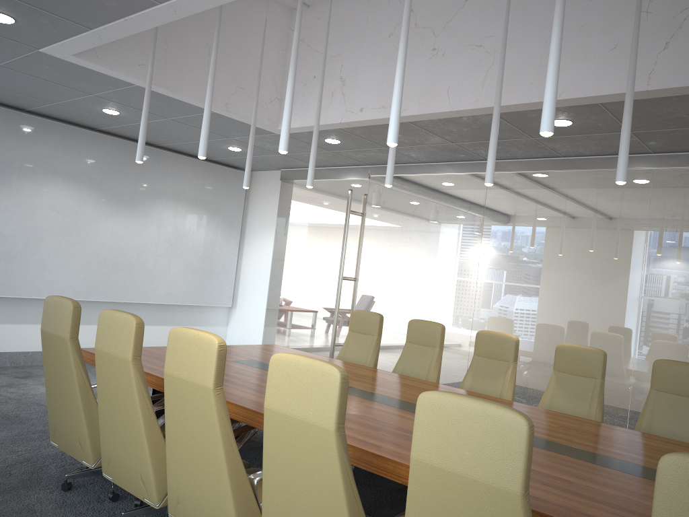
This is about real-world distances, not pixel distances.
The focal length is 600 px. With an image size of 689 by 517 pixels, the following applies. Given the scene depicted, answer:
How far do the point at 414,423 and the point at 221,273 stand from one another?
28.9 ft

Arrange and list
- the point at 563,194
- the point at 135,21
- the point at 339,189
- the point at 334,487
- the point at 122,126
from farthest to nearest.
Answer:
the point at 339,189
the point at 122,126
the point at 563,194
the point at 135,21
the point at 334,487

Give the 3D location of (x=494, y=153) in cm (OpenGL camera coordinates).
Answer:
(120, 84, -476)

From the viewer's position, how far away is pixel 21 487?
4.29 meters

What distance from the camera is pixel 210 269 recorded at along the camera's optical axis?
1046 cm

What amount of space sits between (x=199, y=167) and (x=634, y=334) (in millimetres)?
7108

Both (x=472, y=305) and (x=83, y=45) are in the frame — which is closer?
(x=83, y=45)

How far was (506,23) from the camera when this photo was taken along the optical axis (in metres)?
4.80

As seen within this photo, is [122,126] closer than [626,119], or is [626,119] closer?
[626,119]

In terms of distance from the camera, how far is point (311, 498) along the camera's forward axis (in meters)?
2.59

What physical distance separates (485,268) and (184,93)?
4.27m

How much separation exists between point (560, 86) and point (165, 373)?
4.01 m

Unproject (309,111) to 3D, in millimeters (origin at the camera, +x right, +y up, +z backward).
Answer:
(-412, 1748, -7096)

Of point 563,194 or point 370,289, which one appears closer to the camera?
point 563,194

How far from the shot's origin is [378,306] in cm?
886

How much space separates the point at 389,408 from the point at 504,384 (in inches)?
72.0

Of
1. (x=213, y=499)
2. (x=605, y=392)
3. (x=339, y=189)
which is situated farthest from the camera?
(x=339, y=189)

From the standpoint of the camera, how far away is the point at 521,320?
24.4 ft

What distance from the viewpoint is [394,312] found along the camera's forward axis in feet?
28.4

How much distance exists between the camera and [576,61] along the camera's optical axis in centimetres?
507

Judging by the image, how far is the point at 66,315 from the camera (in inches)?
158

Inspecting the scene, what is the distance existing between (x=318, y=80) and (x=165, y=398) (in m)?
4.80

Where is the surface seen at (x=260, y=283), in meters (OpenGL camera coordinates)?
(-1.51, -0.44, -10.65)
